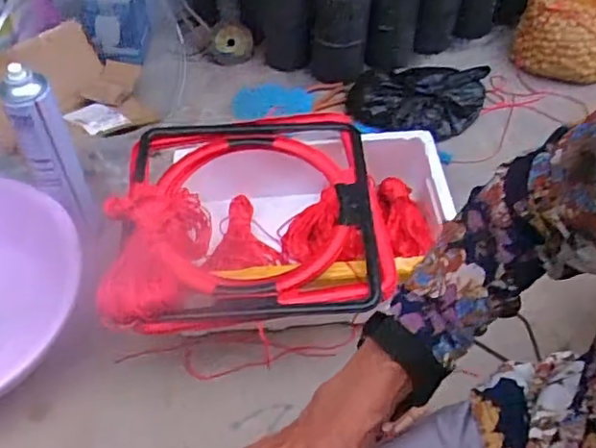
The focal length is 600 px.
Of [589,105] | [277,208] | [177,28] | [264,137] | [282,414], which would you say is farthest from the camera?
[177,28]

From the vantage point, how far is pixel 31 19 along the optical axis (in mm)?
1163

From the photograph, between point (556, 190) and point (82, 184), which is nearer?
point (556, 190)

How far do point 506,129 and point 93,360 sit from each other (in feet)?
2.746

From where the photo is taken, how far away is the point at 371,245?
0.814 metres

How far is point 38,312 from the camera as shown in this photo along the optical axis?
0.939m

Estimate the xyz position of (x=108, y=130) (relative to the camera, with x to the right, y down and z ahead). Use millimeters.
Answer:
(-326, -162, 1044)

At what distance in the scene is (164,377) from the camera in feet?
2.825

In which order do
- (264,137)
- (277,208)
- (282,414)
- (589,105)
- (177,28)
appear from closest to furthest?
1. (282,414)
2. (264,137)
3. (277,208)
4. (589,105)
5. (177,28)

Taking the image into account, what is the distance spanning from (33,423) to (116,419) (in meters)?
0.109

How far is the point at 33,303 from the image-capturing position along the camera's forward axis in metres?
0.938

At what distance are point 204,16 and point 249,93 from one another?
0.858 ft

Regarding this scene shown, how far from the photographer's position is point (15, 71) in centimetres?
78.5

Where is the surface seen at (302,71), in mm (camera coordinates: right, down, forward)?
(10, -311, 1235)

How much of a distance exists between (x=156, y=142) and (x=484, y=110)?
2.082 feet

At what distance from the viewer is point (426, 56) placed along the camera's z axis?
4.272 ft

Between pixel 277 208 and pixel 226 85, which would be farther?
pixel 226 85

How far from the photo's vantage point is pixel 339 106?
119.3cm

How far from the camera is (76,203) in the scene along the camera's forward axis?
88.8 centimetres

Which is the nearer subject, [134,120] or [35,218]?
[35,218]

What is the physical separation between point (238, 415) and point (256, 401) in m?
0.031

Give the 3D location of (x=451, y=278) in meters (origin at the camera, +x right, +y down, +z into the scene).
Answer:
(0.106, 0.038, 0.419)

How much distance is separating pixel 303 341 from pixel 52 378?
35.8 cm
